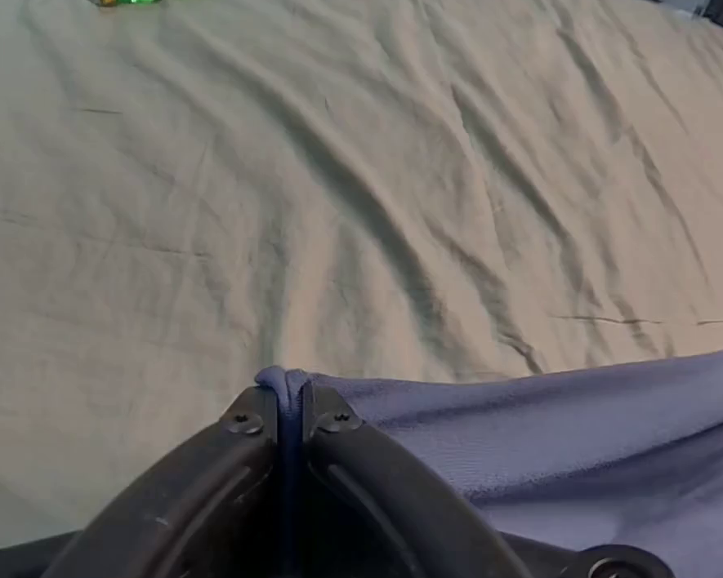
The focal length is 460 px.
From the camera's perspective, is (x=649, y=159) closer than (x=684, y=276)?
No

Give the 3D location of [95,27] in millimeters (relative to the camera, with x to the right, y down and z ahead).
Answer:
(-278, -268, 377)

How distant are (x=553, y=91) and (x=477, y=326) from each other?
0.313 m

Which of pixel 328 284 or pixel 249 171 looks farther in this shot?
pixel 249 171

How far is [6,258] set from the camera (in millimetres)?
230

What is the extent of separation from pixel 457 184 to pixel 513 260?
0.235ft

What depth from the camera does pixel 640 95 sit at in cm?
48.5

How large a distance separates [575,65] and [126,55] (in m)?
0.508

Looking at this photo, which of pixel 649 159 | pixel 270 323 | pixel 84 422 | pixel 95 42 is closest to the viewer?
pixel 84 422

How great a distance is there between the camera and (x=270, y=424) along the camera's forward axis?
95 millimetres

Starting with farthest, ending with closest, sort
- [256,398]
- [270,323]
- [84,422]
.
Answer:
[270,323]
[84,422]
[256,398]

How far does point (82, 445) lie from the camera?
193 mm

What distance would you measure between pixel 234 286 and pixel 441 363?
0.401 feet

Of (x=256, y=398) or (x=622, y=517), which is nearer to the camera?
(x=256, y=398)

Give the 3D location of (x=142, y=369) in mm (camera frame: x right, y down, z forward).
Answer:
(-109, 45, 221)

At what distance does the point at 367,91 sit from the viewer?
1.238ft

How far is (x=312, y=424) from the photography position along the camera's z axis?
94 mm

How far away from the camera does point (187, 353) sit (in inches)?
9.06

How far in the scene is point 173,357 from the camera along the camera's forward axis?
228mm

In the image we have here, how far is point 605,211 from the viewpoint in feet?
1.142

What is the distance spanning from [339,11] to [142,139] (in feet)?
0.975

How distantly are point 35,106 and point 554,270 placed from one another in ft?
1.394

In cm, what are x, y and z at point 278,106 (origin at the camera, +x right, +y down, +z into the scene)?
(-6.5, -14.5, 34.6)
